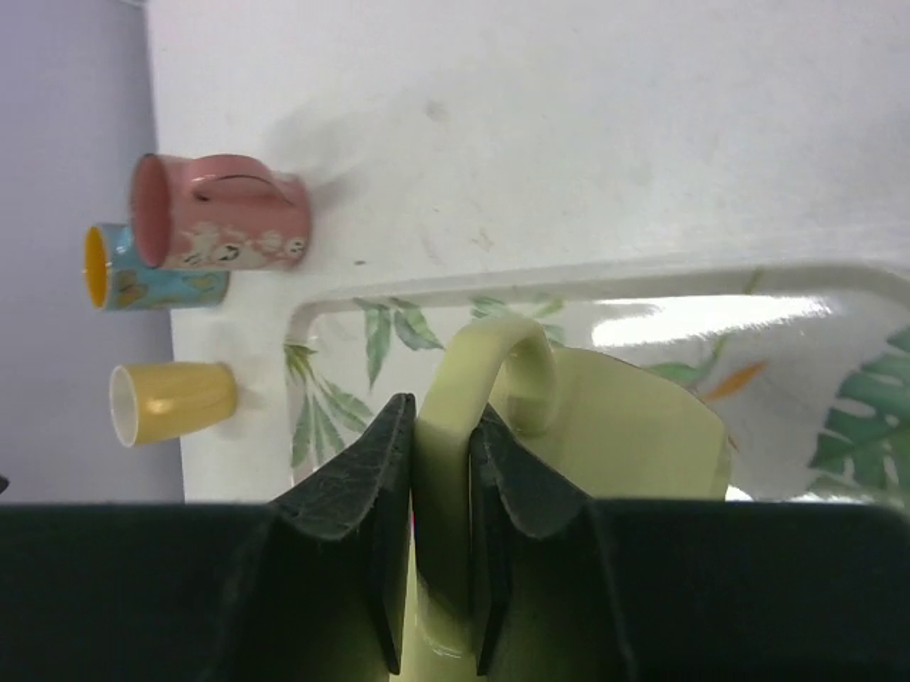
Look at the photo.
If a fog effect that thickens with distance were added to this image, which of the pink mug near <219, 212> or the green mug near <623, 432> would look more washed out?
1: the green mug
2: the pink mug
2
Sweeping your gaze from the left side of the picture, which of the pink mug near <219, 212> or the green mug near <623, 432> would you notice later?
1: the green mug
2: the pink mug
1
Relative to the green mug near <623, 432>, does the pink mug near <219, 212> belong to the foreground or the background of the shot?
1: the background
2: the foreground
1
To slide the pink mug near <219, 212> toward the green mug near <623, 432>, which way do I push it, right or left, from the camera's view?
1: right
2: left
1
